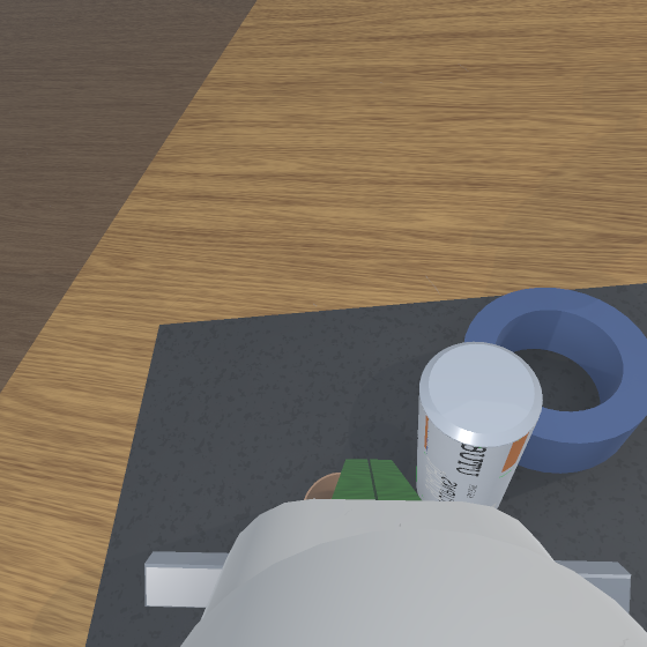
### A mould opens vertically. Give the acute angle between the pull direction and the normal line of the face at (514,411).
approximately 0°

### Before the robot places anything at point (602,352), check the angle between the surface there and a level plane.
approximately 90°

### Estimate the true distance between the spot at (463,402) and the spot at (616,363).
approximately 16.4 centimeters

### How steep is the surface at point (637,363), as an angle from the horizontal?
approximately 0°

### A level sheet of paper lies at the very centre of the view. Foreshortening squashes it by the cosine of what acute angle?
approximately 37°

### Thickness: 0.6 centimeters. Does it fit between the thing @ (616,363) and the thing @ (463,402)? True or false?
true

